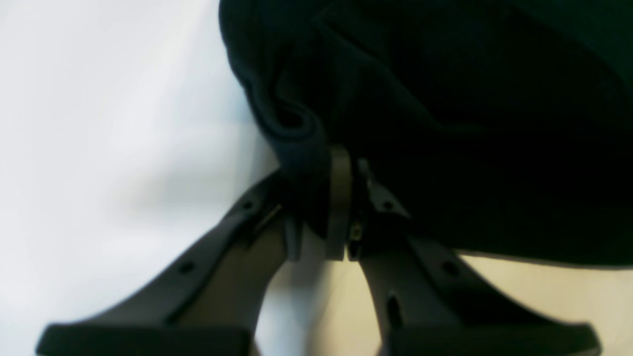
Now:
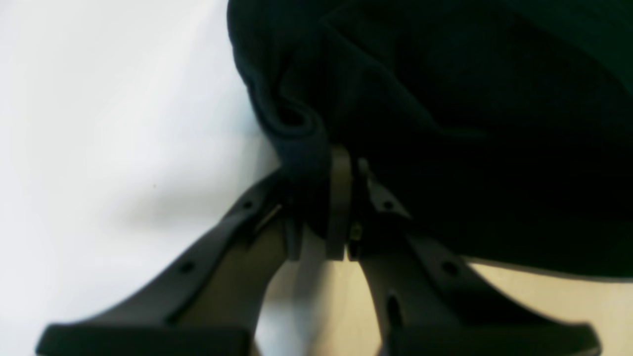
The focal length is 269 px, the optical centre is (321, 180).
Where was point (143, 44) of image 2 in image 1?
[132, 102]
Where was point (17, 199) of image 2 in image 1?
[11, 271]
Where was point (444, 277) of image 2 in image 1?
on the gripper
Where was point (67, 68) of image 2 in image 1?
[55, 130]
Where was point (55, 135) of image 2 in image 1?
[46, 203]
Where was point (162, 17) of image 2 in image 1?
[150, 71]
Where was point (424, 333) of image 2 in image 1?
on the gripper
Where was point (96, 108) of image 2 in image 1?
[86, 172]
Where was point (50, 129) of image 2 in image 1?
[41, 197]
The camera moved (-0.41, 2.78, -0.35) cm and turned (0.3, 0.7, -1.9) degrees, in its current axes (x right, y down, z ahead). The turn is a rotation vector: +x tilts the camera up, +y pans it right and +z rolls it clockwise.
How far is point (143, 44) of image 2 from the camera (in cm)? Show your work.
Match in image 1: (132, 102)
Lens distortion: small
Corrected for the turn = (132, 102) rotated by (-0.3, -0.7, 1.9) degrees = (130, 97)
Disparity in y = 97 − 44 = 53 px
Pixels from centre = 97 − 180 = -83 px
Depth = (focal length × move down − pixels from centre × move ahead) / disparity = (269 × 2.78 − (-83) × (-0.35)) / 53 = (747.82 − 29.05) / 53 = 718.77 / 53 = 13.6 cm
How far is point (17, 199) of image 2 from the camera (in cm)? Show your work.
Match in image 1: (11, 271)
Lens distortion: too large to triangulate
Depth by eye ≈ 11.7 cm
